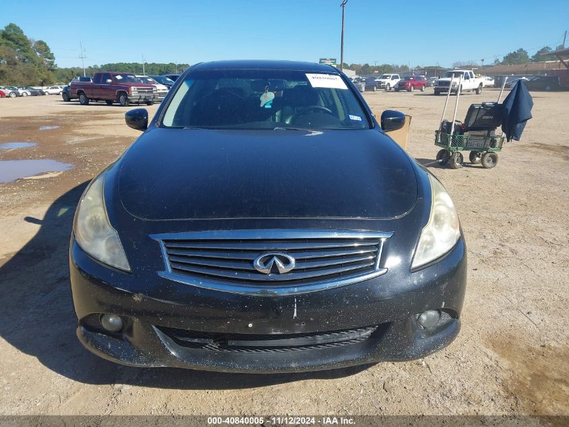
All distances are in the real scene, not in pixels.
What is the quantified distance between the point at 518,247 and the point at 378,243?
2.65 m

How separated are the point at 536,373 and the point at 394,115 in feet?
7.02

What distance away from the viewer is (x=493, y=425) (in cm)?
187

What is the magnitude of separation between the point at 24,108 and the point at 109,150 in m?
17.0

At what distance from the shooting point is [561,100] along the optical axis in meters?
26.7

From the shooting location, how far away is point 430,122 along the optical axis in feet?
47.3

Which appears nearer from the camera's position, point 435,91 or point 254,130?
point 254,130

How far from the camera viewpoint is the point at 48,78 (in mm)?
74562

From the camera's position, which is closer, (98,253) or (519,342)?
(98,253)

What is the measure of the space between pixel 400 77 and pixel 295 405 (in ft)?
177

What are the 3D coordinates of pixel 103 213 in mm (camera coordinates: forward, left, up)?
(1978, 845, 0)

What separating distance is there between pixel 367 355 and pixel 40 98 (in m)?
41.7

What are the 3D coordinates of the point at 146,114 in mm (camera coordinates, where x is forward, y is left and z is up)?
(3494, 1138, 816)

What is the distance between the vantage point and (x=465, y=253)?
2029 millimetres

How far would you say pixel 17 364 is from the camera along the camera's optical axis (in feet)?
7.27

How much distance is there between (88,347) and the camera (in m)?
1.92

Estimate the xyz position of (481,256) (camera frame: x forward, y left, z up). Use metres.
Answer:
(3.64, -1.69, -0.37)

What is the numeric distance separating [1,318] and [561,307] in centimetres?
361

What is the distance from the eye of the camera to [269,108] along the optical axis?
3.22 meters

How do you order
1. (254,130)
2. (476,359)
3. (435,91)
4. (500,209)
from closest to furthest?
(476,359) < (254,130) < (500,209) < (435,91)

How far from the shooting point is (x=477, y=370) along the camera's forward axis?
2234 mm

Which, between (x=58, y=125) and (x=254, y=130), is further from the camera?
(x=58, y=125)

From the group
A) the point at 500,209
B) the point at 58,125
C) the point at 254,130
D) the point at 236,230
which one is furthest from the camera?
the point at 58,125
